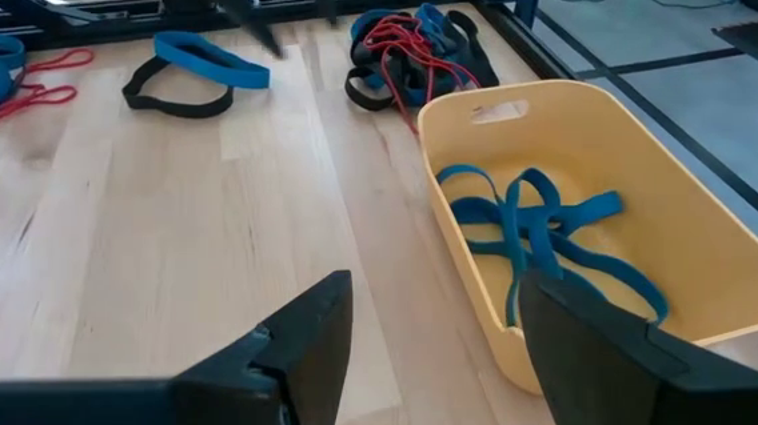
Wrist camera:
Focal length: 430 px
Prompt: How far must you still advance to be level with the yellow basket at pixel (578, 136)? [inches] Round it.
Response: About 9 inches.

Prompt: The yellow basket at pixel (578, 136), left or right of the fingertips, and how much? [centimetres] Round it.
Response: 13 centimetres to the right.

